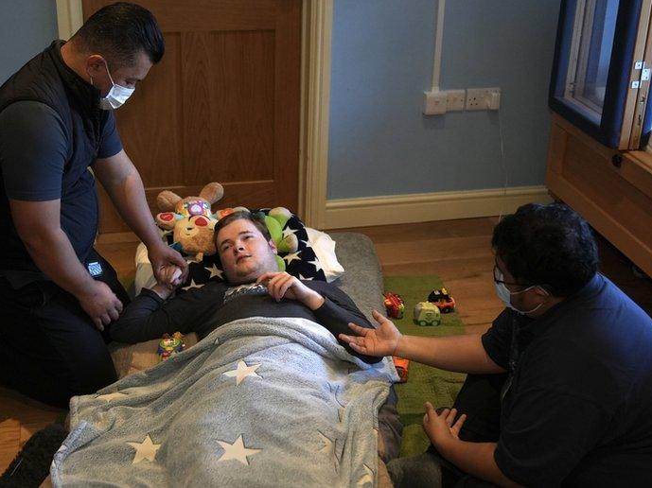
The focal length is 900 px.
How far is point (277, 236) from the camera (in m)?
2.82
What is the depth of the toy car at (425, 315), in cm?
289.3
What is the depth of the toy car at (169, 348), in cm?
242.6
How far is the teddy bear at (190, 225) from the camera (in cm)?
291.8
